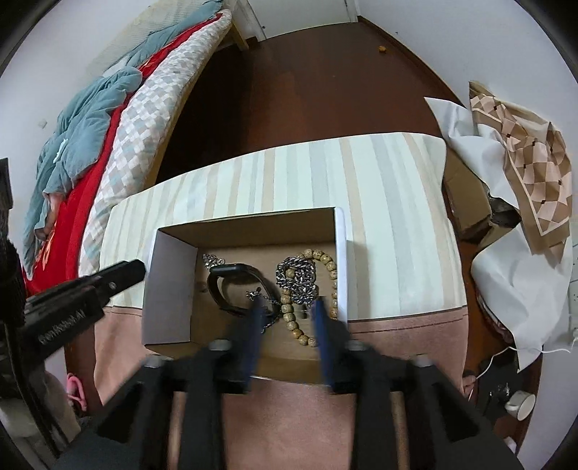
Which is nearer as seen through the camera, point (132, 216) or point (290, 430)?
point (290, 430)

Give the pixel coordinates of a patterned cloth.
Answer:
(524, 163)

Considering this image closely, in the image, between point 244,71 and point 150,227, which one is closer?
point 150,227

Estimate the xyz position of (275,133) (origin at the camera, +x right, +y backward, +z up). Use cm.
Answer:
(-5.1, -88.5, 49.0)

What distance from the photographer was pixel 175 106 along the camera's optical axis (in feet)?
1.704

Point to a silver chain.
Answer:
(298, 277)

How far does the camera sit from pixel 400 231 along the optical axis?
197 mm

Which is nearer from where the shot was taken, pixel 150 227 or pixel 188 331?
pixel 188 331

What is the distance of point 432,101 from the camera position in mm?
512

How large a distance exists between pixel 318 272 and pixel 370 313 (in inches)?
2.48

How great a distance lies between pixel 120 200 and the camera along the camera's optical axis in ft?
1.261

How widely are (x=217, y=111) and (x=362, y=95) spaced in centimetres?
80.7

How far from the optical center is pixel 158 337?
182 millimetres

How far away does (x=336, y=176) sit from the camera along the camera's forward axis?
0.235 m

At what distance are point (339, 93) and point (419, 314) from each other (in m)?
1.062

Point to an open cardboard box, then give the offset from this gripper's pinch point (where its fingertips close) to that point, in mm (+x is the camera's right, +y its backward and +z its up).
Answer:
(168, 289), offset (-125, -76, -10)

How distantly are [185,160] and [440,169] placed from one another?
1124 mm

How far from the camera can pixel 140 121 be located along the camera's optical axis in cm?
44.8

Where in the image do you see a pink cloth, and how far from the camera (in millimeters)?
[307,416], 169 millimeters

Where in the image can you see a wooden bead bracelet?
[327, 262]

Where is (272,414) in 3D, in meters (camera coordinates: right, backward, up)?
(-0.015, -0.179, -0.172)

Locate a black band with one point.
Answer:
(231, 286)

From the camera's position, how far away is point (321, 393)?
17.4cm
